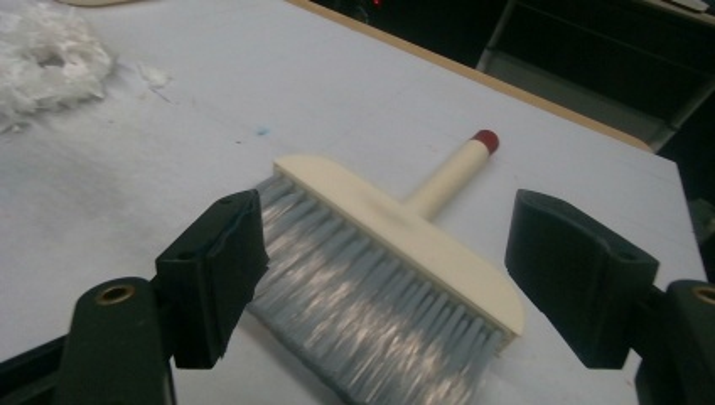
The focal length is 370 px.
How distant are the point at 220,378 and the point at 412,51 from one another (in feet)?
1.609

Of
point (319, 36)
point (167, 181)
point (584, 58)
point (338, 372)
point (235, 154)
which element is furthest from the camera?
point (584, 58)

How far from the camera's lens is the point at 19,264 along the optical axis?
0.162m

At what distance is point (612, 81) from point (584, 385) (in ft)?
5.359

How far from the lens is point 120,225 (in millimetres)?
188

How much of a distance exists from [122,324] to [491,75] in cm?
177.4

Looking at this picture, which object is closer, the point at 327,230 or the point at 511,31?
the point at 327,230

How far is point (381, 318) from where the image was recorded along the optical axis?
17.0cm

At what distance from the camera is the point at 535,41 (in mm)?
1474

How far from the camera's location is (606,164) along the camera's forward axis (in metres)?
0.362

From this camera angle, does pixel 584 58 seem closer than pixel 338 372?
No

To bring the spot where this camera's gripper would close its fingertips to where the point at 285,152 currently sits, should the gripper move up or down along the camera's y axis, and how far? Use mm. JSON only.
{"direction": "up", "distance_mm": 42}

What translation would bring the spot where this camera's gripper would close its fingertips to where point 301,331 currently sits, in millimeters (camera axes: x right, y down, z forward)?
(-33, 50, 47)

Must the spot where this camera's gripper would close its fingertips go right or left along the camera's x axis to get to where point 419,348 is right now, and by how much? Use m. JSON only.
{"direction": "right", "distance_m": 0.019}

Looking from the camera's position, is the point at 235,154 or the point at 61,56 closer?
the point at 235,154

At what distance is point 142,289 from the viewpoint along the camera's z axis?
0.065m

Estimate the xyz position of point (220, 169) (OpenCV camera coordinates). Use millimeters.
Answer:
(-88, -21, 234)

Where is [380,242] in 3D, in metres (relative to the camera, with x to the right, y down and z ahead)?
(0.013, 0.021, 0.197)

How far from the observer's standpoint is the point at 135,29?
35.0 cm

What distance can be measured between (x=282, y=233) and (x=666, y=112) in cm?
177.5

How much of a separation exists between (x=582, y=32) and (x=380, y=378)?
5.457 ft

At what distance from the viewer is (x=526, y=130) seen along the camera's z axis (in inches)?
14.82

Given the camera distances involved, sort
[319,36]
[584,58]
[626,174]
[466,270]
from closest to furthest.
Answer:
[466,270]
[626,174]
[319,36]
[584,58]

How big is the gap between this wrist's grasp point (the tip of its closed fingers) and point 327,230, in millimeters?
91

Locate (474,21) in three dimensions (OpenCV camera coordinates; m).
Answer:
(0.512, -0.787, 1.585)

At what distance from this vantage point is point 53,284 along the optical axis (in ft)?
0.522

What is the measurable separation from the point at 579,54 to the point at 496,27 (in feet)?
1.108
